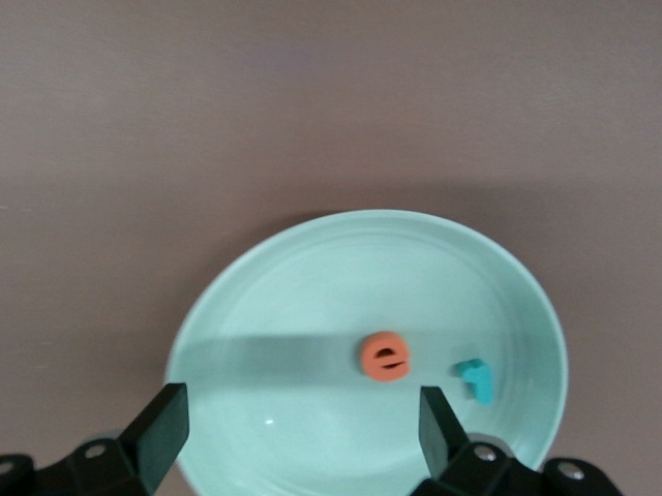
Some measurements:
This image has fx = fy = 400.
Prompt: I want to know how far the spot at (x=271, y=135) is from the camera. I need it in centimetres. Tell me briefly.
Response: 18.8 centimetres, roughly.

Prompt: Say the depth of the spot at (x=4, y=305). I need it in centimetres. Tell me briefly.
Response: I'd estimate 20.0 centimetres.

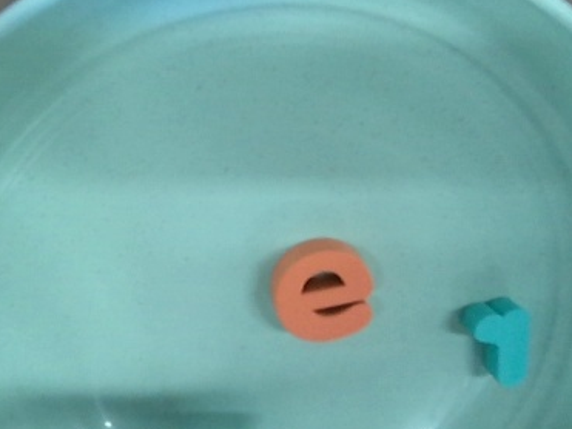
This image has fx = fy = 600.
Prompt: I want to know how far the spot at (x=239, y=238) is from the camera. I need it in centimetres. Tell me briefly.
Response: 14.8 centimetres, roughly.

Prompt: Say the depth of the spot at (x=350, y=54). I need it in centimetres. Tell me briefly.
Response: I'd estimate 13.4 centimetres.

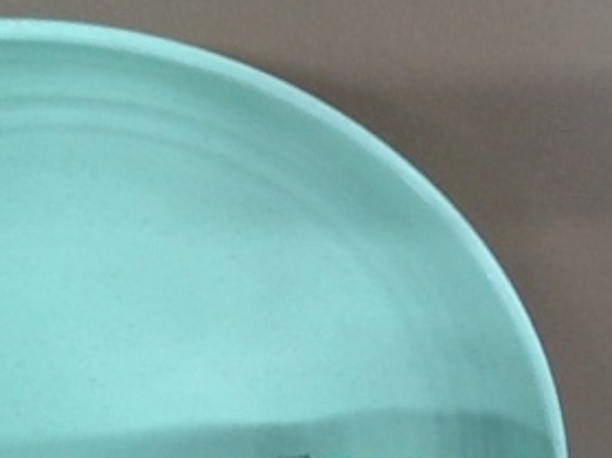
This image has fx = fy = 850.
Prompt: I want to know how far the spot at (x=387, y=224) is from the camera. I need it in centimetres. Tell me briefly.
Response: 16.3 centimetres, roughly.

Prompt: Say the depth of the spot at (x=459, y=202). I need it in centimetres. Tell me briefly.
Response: I'd estimate 17.8 centimetres.

